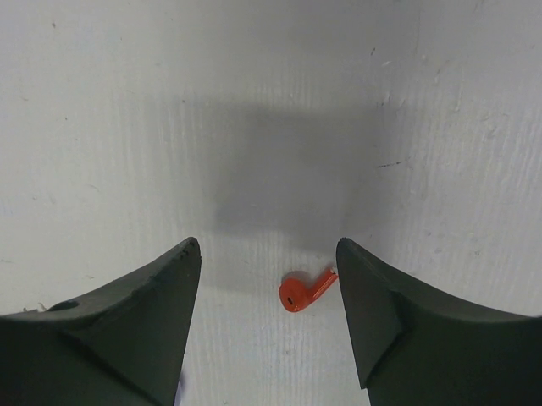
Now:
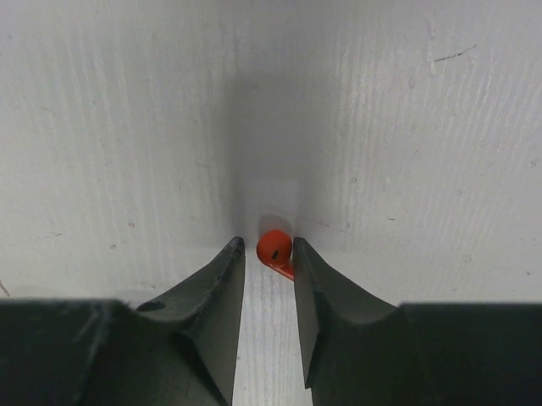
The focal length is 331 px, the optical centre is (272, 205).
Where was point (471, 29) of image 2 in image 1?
[409, 144]
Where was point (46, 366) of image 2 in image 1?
on the gripper
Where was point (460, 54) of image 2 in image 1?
[402, 163]
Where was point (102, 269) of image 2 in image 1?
hidden
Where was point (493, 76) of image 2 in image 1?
[433, 181]
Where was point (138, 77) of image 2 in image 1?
[157, 167]
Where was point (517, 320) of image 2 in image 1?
on the gripper
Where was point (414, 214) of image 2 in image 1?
hidden
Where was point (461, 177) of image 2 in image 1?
[416, 261]
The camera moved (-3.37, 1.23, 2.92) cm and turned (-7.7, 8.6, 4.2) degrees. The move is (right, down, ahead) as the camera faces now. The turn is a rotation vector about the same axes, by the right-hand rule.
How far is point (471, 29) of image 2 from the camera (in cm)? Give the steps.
Match in image 1: (409, 144)
Lens distortion: small
Corrected for the turn = (409, 144) rotated by (7.7, -8.6, -4.2) degrees = (351, 93)
Disparity in x = 351 - 471 = -120 px
Pixels from centre = 351 - 272 = 79 px
Depth = (focal length · move right - pixels from centre · move ahead) / disparity = (331 · (-3.37) - 79 · 2.92) / (-120) = (-1115.47 - 230.68) / (-120) = -1346.15 / (-120) = 11.2 cm
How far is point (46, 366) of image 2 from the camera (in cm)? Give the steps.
Match in image 1: it moves with the camera, so can't triangulate
Depth ≈ 3.0 cm
